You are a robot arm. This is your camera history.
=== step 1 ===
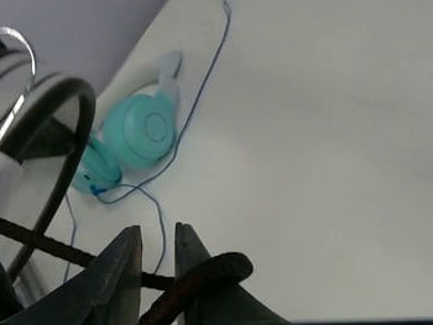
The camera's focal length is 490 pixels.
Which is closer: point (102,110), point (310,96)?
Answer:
Comparing how far point (102,110) and point (310,96) are from the camera, the nearer is point (310,96).
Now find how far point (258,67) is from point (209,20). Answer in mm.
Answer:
A string stretched from point (209,20) to point (258,67) would measure 147 millimeters.
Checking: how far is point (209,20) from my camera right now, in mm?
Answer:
The camera sees point (209,20) at a depth of 659 millimeters.
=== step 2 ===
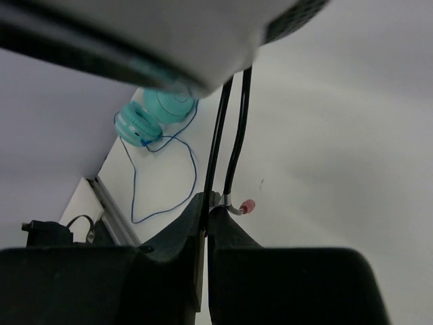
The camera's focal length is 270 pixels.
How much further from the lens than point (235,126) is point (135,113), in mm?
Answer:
Along the optical axis, point (135,113) is offset behind point (235,126) by 90 millimeters.
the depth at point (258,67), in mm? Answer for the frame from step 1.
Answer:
From the look of it, point (258,67) is 552 millimeters from the camera.
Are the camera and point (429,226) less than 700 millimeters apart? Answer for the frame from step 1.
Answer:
Yes
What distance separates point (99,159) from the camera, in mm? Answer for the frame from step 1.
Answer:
Measured from the camera, point (99,159) is 586 millimeters away.
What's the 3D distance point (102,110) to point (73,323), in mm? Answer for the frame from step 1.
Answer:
Taking depth into account, point (102,110) and point (73,323) are 646 millimeters apart.
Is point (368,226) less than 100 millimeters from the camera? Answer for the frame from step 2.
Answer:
No
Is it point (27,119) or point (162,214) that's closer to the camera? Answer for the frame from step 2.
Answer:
Looking at point (27,119) and point (162,214), the camera sits closer to point (162,214).
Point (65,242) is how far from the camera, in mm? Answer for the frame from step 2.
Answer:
In camera coordinates, point (65,242) has a depth of 415 millimeters.
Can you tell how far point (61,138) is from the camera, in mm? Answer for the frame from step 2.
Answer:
The camera is separated from point (61,138) by 626 millimeters.
